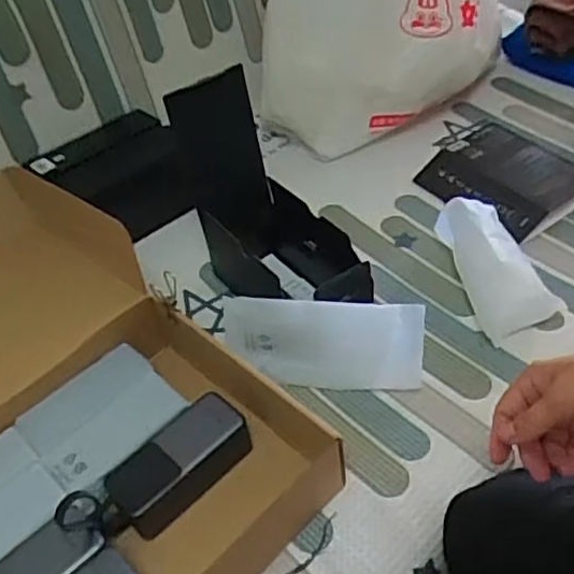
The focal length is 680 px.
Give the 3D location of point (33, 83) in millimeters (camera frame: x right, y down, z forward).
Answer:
(-313, -252, 836)

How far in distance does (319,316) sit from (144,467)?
0.703ft

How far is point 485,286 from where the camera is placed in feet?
2.356

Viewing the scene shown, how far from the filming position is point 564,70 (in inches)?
40.38

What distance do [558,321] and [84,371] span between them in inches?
19.48

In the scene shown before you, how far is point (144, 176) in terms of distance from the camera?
800 mm

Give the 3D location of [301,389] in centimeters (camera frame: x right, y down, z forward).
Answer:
(1.5, 10.5, 69.3)

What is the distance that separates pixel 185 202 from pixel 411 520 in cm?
44.3

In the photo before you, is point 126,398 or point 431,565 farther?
point 126,398

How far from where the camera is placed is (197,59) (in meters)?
0.969

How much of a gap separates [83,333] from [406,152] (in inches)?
20.54

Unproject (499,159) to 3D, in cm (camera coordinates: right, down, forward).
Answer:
(28.2, -17.0, 90.1)

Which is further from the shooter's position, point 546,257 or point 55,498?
point 546,257

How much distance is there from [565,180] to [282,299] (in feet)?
1.464

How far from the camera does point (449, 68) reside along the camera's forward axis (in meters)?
0.955

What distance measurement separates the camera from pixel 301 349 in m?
0.684

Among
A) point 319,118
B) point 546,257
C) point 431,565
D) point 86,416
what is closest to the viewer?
point 431,565

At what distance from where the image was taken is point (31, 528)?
0.567 meters

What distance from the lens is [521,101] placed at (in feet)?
3.430

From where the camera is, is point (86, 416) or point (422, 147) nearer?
point (86, 416)

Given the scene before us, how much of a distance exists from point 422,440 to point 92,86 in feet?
1.971

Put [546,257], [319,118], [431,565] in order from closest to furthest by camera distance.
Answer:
1. [431,565]
2. [546,257]
3. [319,118]

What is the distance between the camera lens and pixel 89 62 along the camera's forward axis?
2.834 feet
